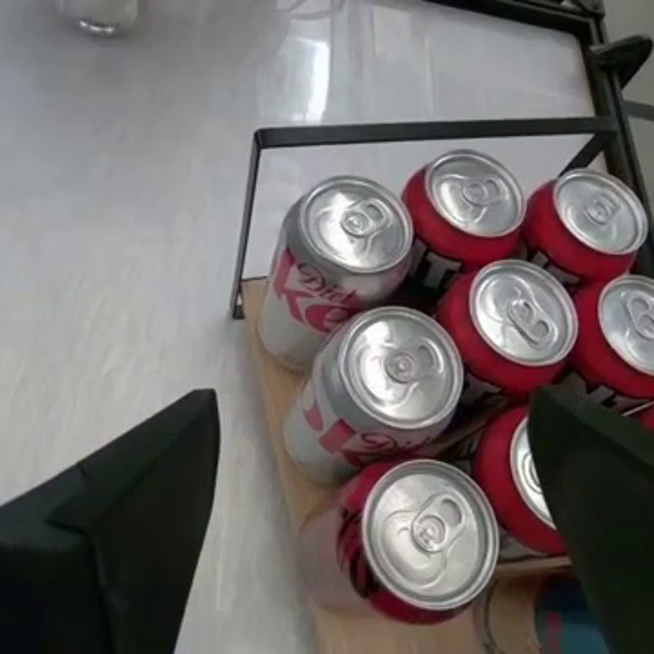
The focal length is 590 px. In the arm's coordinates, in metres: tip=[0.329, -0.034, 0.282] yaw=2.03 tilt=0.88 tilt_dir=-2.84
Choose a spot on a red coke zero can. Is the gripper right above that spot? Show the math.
Red coke zero can: at (584, 233)
Spot straight below the gripper: (246, 587)
Error right in the picture ≈ 0.147 m
Error up in the picture ≈ 0.151 m
Picture right, in the arm's axes = (cos(yaw), sin(yaw)) = (cos(2.03), sin(2.03)) = (-0.443, 0.896)
Picture up, in the arm's axes = (-sin(yaw), cos(yaw)) = (-0.896, -0.443)
Move = error right × picture right + error up × picture up = 0.147 × (-0.443, 0.896) + 0.151 × (-0.896, -0.443) = (-0.200, 0.065) m
New position = tip + move = (0.329, -0.034) + (-0.200, 0.065) = (0.129, 0.031) m
Length of the move = √((-0.200)² + 0.065²) = 0.210 m
Lined up (within 0.02 m)? 0.210 ≥ 0.02, so no
